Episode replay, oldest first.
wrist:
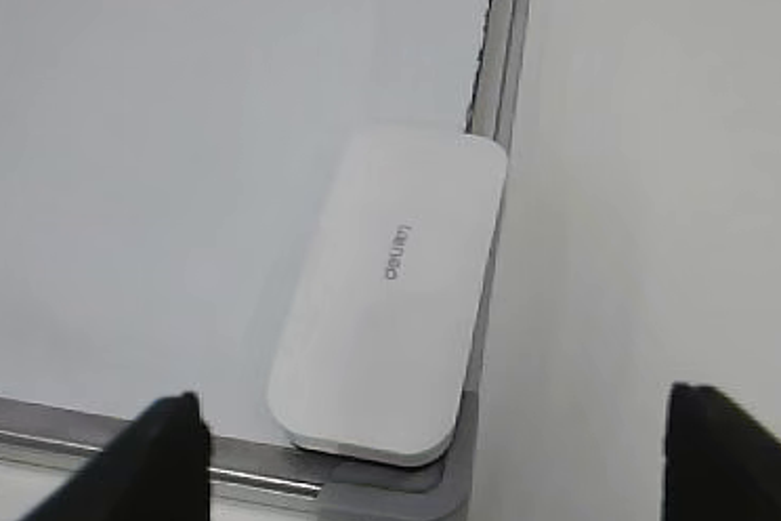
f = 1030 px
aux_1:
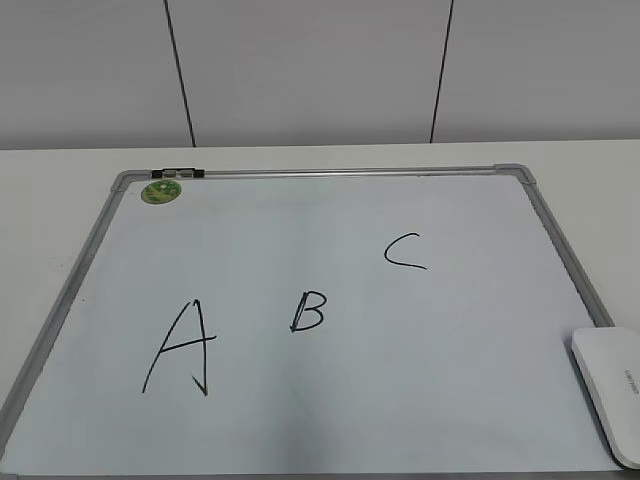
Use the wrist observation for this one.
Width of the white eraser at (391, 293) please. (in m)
Maybe 0.062 meters.
